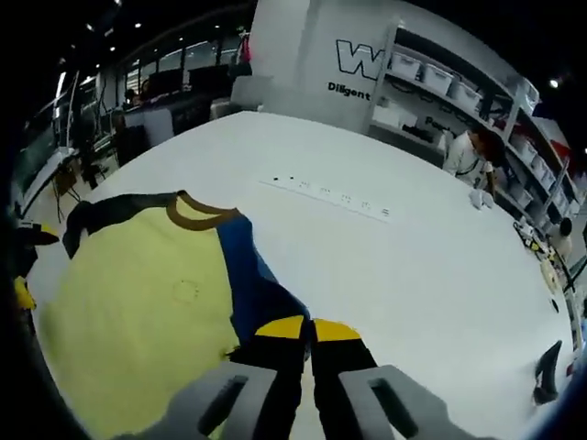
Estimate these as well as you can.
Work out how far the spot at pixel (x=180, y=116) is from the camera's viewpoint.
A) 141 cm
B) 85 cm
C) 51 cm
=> A
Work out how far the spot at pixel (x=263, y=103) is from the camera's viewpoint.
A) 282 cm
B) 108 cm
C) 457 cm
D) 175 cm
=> D
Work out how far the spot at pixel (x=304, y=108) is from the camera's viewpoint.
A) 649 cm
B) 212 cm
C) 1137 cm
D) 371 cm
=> B
